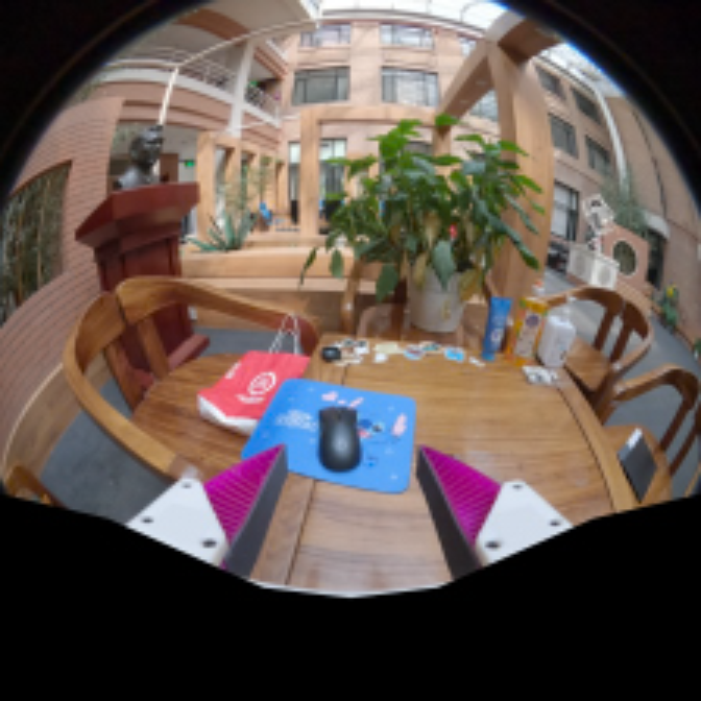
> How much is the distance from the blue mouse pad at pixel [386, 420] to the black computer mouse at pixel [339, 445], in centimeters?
11.5 cm
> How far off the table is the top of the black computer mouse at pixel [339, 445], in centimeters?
3.8 cm
